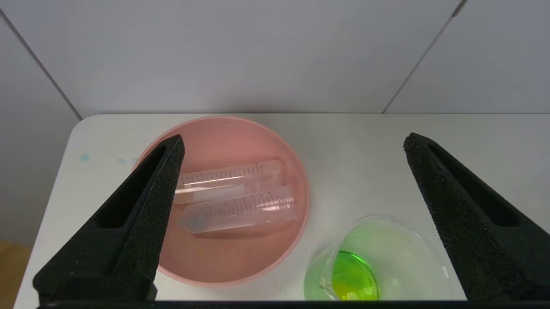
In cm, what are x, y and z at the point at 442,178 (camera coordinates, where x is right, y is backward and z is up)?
(5.7, -9.2, -0.9)

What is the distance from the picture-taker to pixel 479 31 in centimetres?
28.9

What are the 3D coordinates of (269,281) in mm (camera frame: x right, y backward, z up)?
(-3, -272, -127)

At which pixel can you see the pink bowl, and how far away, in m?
[254, 262], 0.227 m

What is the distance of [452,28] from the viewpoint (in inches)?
11.10

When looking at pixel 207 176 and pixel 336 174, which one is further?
pixel 336 174

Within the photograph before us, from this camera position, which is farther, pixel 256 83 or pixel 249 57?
pixel 256 83

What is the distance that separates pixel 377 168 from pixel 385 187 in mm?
27

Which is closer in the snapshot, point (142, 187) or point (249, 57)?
point (142, 187)

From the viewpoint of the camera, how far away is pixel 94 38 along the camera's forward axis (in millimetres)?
246

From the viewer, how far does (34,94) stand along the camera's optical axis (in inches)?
11.60

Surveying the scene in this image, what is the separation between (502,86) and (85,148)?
536 mm

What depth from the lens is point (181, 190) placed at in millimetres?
274

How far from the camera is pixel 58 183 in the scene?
0.948 feet

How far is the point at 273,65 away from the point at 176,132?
0.125 m

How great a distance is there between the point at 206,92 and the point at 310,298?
24.6cm

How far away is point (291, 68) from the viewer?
306 mm

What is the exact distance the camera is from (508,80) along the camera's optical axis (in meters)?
0.365
